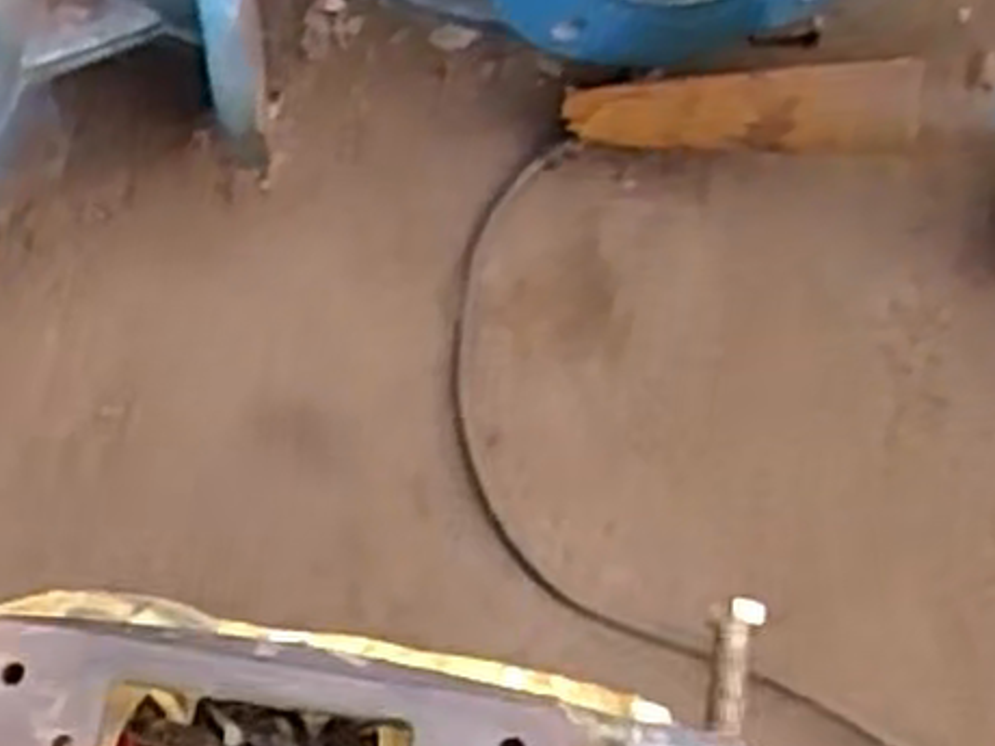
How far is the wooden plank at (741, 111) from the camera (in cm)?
87.6
